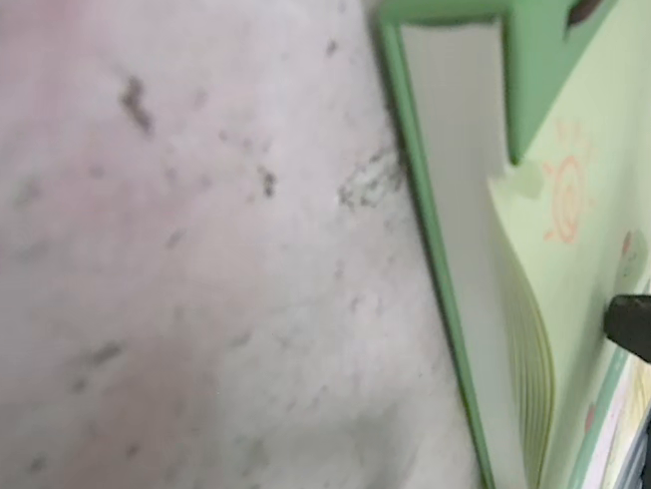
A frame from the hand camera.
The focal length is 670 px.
Of the spot at pixel 190,317 and the spot at pixel 585,336, which is a longer way from the camera?
[A] the spot at pixel 190,317 [B] the spot at pixel 585,336

[B]

Of the spot at pixel 439,488 and the spot at pixel 155,118, which is a longer way from the camera?
[A] the spot at pixel 155,118 [B] the spot at pixel 439,488

[B]

Of the spot at pixel 544,74 and the spot at pixel 28,120, which is a longer way from the camera?
[A] the spot at pixel 28,120 [B] the spot at pixel 544,74

[B]

